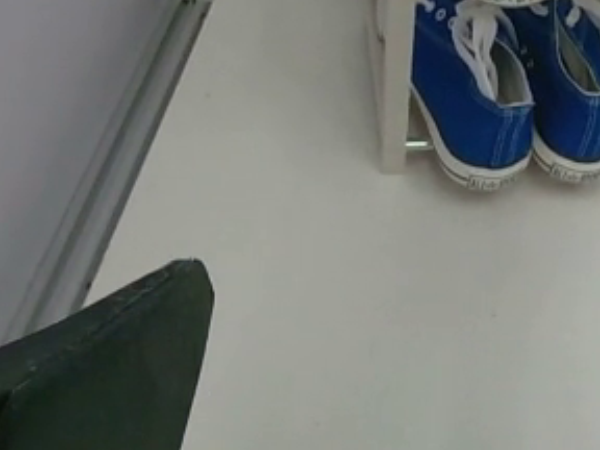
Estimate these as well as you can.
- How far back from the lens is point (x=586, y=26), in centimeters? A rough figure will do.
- 58 centimeters or so.
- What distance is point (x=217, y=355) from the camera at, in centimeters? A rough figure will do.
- Roughly 53 centimeters.
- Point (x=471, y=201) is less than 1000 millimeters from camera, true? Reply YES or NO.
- YES.
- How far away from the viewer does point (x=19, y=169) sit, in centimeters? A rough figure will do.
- It's about 58 centimeters away.
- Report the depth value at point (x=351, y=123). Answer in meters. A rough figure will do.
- Point (x=351, y=123) sits about 0.65 meters away.
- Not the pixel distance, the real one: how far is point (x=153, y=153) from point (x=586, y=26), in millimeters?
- About 343 millimeters.
